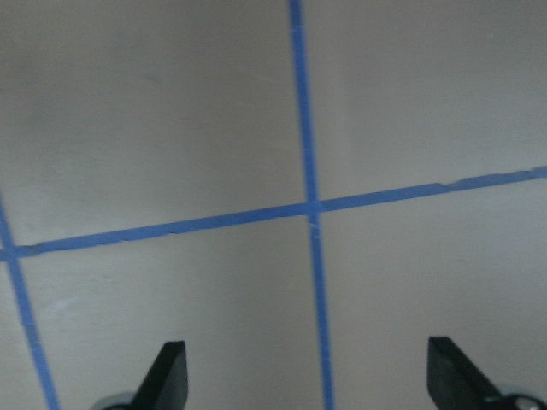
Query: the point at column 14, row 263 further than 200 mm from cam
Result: yep
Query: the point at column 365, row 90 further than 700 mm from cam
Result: nope
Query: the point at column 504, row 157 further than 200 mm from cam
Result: yep
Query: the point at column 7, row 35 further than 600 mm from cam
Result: nope
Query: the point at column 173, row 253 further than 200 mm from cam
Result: yep
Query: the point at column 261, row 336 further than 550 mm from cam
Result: nope
